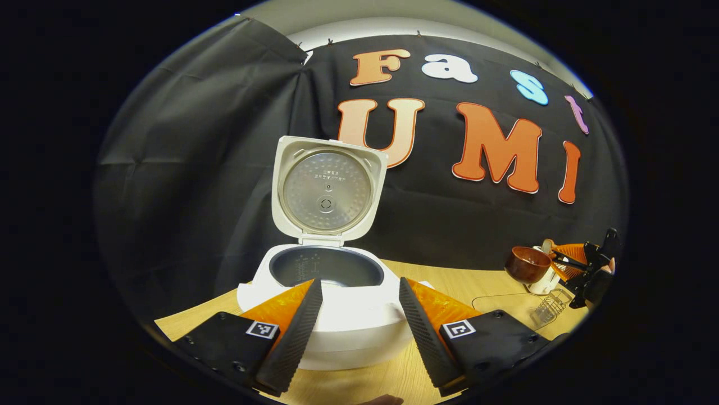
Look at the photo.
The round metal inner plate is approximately 8 inches in width.
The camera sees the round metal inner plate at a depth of 15 inches.
